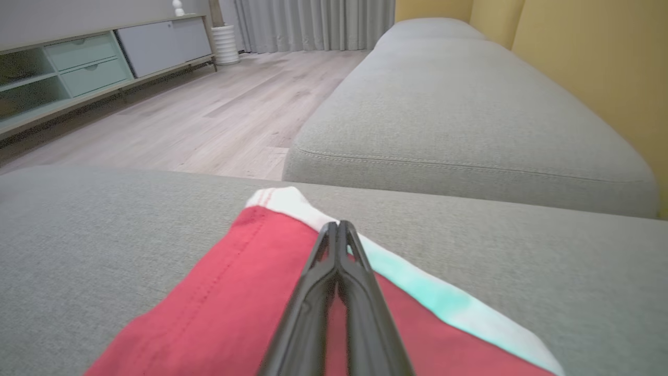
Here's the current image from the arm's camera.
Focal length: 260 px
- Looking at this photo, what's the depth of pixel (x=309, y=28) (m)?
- 3.042 meters
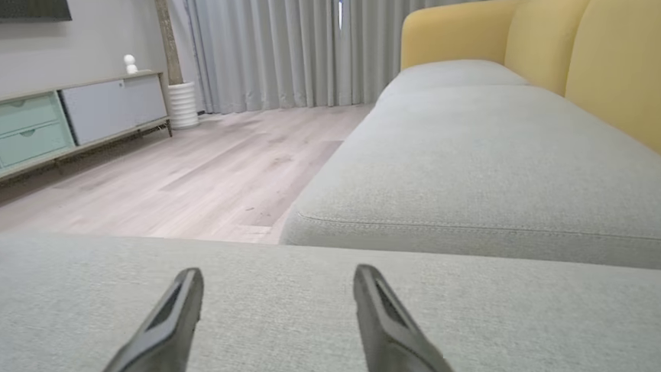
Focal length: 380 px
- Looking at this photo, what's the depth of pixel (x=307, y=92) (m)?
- 3.692 meters
